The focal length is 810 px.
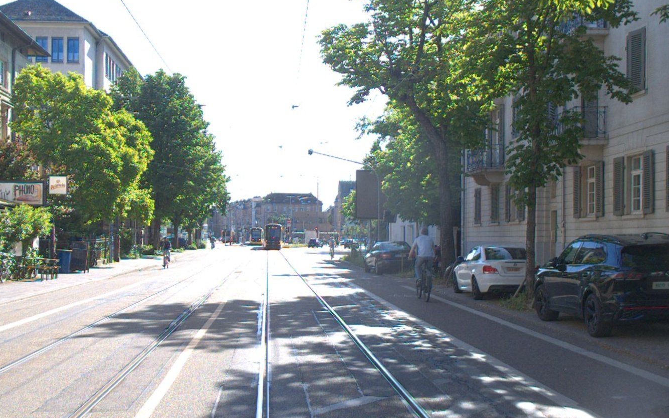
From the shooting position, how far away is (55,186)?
117 feet

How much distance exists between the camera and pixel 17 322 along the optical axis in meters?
14.8

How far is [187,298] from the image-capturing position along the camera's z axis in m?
20.0

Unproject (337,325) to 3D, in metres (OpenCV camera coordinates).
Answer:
(0.05, 1.98, 14.43)

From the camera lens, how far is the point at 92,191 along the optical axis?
40.8 metres

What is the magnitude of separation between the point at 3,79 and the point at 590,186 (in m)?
35.2

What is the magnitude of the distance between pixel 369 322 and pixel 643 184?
12.3m

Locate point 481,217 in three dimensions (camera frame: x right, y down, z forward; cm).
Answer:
(711, 42, 3969)

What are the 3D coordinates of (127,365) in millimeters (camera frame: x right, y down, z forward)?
(-2503, 1803, 9612)

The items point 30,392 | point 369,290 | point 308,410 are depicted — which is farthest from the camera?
point 369,290

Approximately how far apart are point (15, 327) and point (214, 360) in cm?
568

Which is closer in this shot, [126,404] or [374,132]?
[126,404]

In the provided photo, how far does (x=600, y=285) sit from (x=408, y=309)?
5.27 metres

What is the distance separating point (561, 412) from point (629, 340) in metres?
6.06

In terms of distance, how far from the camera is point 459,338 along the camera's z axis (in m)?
12.9

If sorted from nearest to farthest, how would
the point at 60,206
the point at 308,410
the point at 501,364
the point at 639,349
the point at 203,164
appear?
the point at 308,410, the point at 501,364, the point at 639,349, the point at 60,206, the point at 203,164

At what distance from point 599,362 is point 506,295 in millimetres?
11392

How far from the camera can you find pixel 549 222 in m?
31.5

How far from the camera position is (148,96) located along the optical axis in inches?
2704

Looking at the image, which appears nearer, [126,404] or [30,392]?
[126,404]

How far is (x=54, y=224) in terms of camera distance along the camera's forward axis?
35631 mm

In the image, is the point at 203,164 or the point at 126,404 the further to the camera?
the point at 203,164

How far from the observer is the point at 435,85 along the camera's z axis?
88.6 feet
